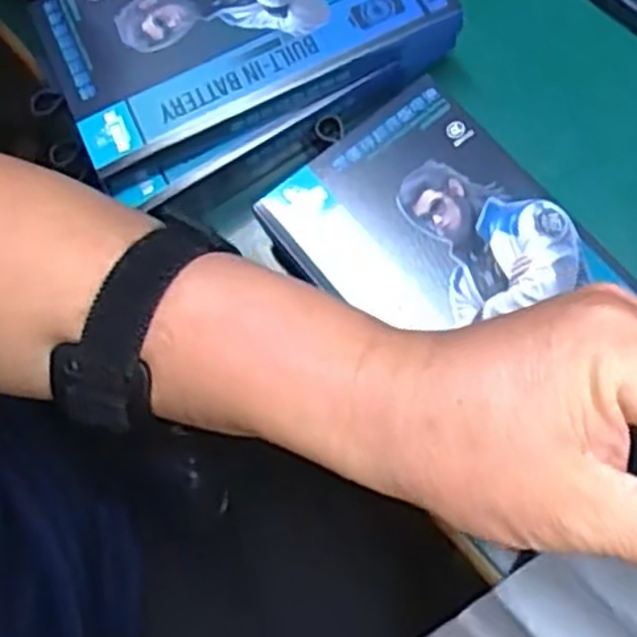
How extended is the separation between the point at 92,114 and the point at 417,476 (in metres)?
0.20

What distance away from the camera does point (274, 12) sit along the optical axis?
0.33 meters

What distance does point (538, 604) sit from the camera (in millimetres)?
317

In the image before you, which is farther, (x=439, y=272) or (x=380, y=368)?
(x=439, y=272)

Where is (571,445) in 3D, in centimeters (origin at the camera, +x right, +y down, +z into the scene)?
(6.4, 3.1, 21.5)

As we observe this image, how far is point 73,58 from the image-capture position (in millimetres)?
337

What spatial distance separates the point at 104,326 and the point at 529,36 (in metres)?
0.26

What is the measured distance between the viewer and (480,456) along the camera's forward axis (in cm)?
22.3

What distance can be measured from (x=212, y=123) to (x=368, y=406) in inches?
5.82

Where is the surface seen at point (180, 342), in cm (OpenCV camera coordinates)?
(-4.2, 0.6, 25.8)

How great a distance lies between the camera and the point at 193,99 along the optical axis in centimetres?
32.9

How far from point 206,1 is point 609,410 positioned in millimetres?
236

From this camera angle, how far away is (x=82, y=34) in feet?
1.12

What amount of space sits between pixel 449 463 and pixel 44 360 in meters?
0.14

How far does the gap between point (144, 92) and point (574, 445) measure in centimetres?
21.7

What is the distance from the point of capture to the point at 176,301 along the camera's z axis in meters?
0.26

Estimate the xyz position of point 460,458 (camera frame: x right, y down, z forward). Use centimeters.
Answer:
(3.8, 3.5, 22.6)

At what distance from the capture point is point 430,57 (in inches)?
13.87

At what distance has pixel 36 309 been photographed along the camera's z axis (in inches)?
10.64
